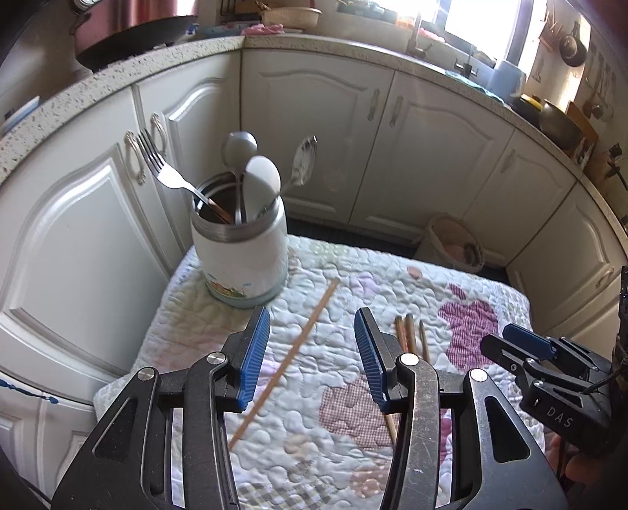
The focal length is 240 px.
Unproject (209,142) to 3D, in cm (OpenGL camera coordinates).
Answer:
(-27.5, 31.0, -56.6)

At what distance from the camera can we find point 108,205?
282mm

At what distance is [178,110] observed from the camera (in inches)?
15.07

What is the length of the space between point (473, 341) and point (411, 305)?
4.58 inches

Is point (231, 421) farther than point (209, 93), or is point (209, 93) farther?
point (209, 93)

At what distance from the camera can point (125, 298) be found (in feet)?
1.187

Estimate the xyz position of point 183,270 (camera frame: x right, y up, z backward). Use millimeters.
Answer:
(-168, -18, -290)

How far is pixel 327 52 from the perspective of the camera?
48.3 cm

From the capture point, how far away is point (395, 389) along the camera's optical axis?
0.068 metres

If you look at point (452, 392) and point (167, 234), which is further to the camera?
point (167, 234)

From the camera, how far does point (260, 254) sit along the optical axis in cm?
21.6

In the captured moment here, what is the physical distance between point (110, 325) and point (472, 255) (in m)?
1.125

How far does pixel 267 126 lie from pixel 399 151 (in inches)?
17.67

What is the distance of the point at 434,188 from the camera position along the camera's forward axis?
0.787m

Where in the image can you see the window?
(482, 35)

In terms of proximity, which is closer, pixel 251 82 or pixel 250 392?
pixel 250 392

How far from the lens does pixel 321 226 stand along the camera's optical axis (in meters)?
1.061

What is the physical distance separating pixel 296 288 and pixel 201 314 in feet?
0.395
